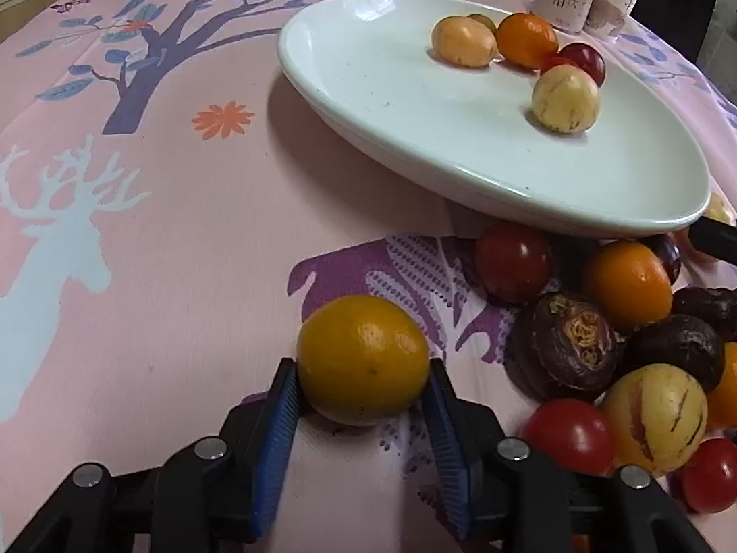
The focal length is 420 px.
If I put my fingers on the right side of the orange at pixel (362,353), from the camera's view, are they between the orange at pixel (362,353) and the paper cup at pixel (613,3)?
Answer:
yes
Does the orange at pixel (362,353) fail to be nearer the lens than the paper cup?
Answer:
no
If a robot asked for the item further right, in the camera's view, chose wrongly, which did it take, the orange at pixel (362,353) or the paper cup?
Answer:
the orange
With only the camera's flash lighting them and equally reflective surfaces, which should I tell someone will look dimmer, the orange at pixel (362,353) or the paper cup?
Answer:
the paper cup
